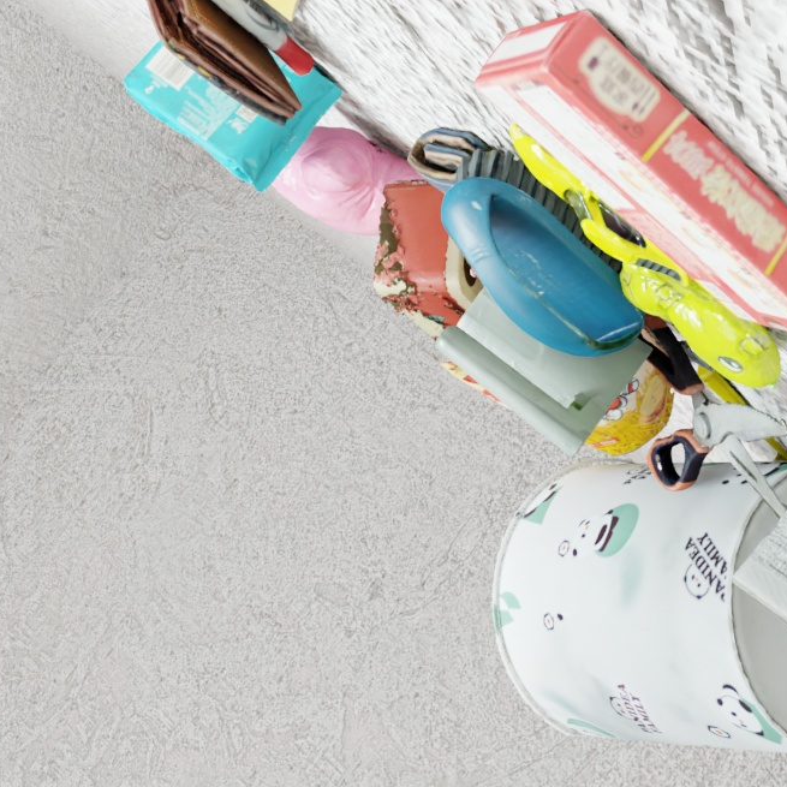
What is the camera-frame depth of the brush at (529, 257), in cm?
59.5
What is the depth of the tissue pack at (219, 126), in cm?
76.4
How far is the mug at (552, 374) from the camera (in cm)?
66.3
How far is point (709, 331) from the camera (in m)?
0.546
